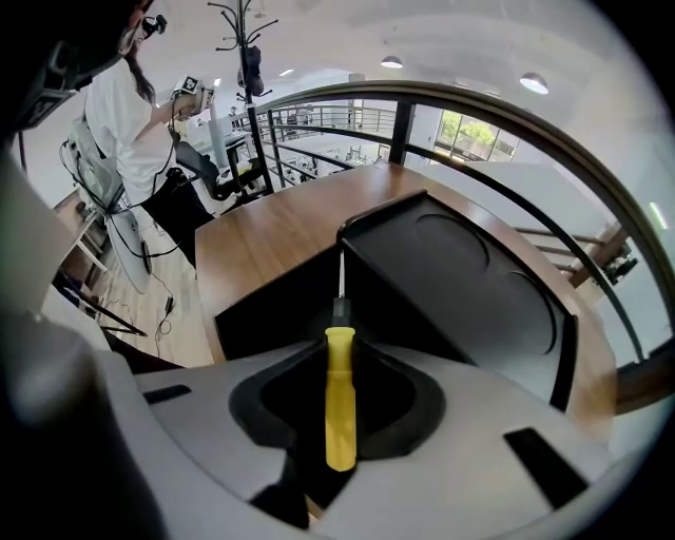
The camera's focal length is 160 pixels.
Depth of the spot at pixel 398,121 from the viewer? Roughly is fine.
From the lens, the spot at pixel 398,121 is about 0.47 m away.
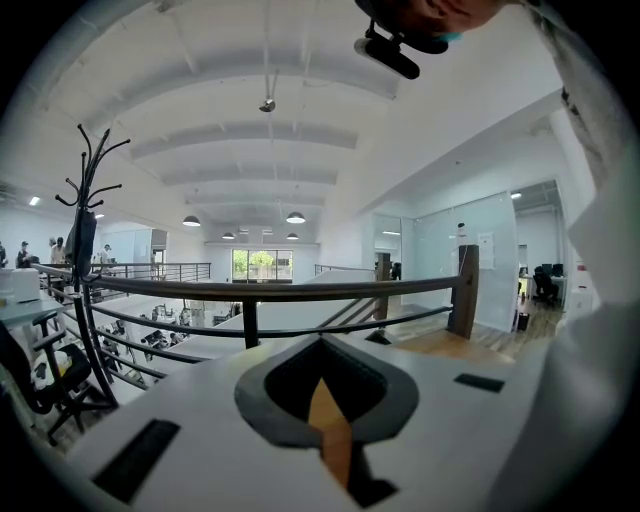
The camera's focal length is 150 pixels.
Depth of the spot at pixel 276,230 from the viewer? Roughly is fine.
From the lens, the spot at pixel 276,230 is about 6.66 m away.
